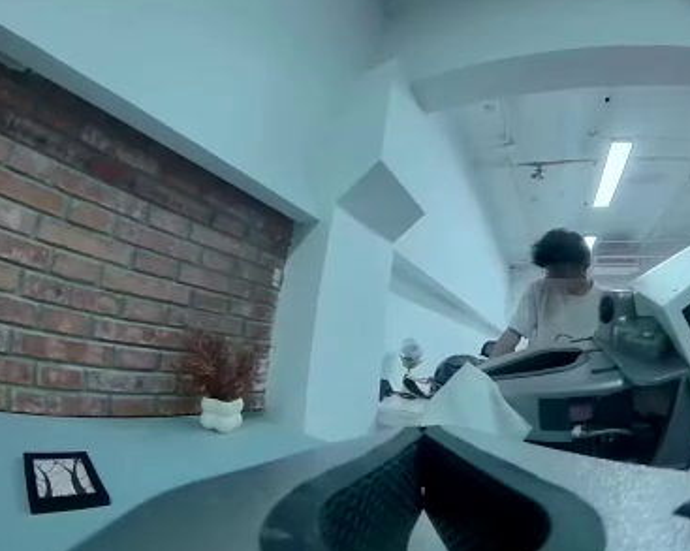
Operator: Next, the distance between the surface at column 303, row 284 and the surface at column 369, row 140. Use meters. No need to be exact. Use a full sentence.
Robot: From the surface at column 303, row 284 to the surface at column 369, row 140 it is 0.56m.
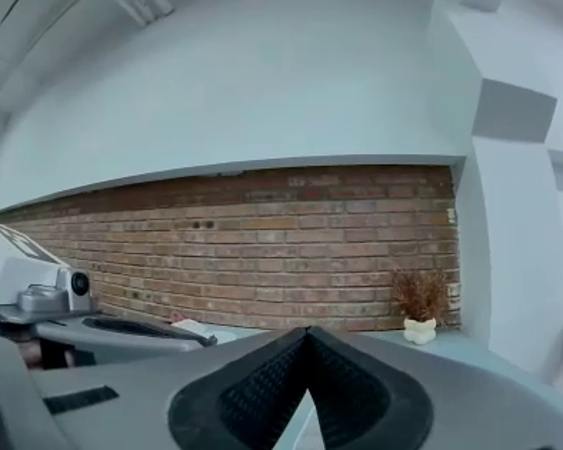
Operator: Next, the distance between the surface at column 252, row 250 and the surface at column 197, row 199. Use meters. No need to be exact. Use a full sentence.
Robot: From the surface at column 252, row 250 to the surface at column 197, row 199 it is 0.37m.
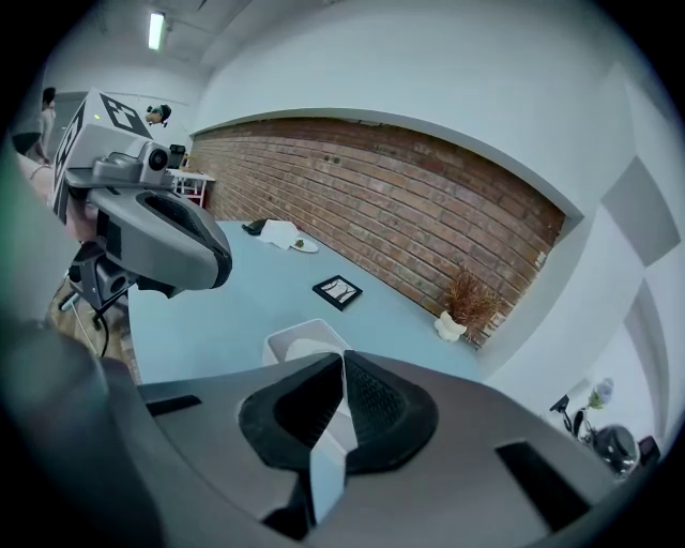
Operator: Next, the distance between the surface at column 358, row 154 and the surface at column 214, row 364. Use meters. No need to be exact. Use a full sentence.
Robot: From the surface at column 358, row 154 to the surface at column 214, row 364 it is 0.94m.
